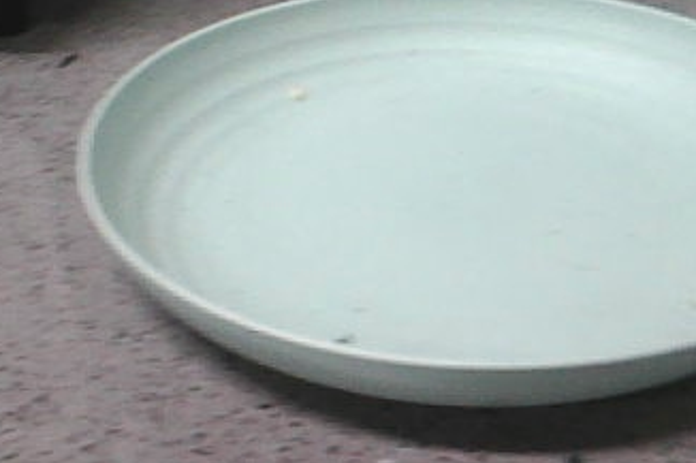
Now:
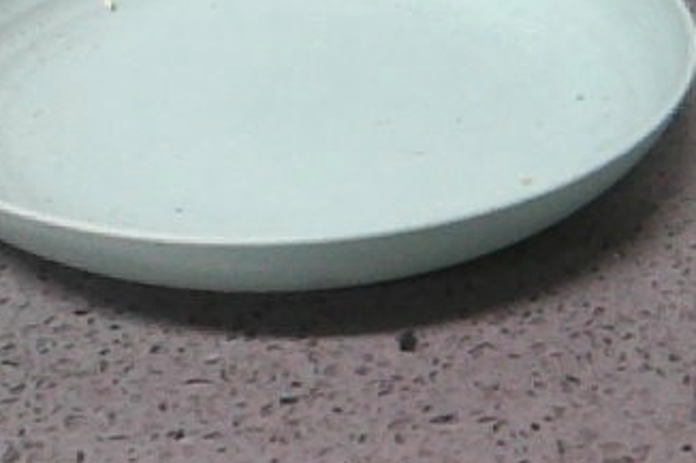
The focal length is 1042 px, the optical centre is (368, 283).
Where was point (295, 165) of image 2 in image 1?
[468, 271]
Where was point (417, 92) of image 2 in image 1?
[588, 203]
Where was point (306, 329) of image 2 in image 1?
[476, 443]
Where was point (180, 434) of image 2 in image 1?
out of view
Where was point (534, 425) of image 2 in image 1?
out of view
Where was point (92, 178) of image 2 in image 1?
[277, 270]
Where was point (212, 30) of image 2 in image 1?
[390, 126]
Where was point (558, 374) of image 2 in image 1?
out of view
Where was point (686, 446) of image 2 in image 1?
out of view
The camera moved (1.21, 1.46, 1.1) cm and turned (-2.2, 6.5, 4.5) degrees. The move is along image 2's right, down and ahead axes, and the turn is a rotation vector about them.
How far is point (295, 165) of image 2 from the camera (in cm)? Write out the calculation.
Same point in image 1: (468, 271)
Lens distortion: small
Corrected for the turn = (468, 271) rotated by (2.2, -6.5, -4.5) degrees = (347, 228)
Shift in y = 228 - 165 = 63 px
Pixels from centre = 228 - 283 = -55 px
Depth = (focal length * move down - pixels from centre * move ahead) / shift = (1042 * 1.46 - (-55) * 1.1) / 63 = (1521.32 - (-60.5)) / 63 = 1581.82 / 63 = 25.1 cm
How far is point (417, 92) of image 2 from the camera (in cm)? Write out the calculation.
Same point in image 1: (588, 203)
Lens distortion: small
Corrected for the turn = (588, 203) rotated by (2.2, -6.5, -4.5) degrees = (459, 152)
Shift in y = 152 - 92 = 60 px
Pixels from centre = 152 - 283 = -131 px
Depth = (focal length * move down - pixels from centre * move ahead) / shift = (1042 * 1.46 - (-131) * 1.1) / 60 = (1521.32 - (-144.1)) / 60 = 1665.42 / 60 = 27.8 cm
